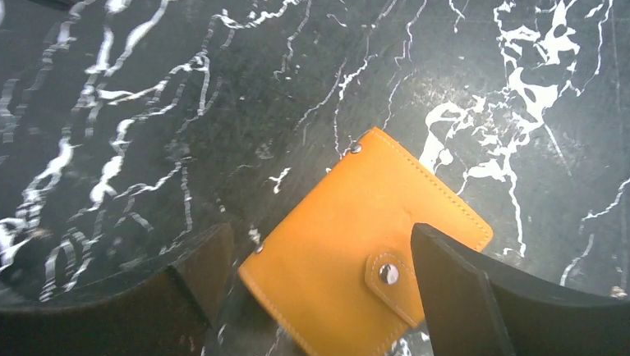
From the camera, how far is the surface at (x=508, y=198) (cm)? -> 18.5 cm
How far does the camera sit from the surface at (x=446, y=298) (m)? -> 0.105 m
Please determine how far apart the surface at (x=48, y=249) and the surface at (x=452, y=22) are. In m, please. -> 0.270 m
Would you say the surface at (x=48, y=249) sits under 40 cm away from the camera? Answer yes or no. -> yes
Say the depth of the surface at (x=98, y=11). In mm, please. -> 235 mm
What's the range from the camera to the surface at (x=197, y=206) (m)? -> 0.203 m
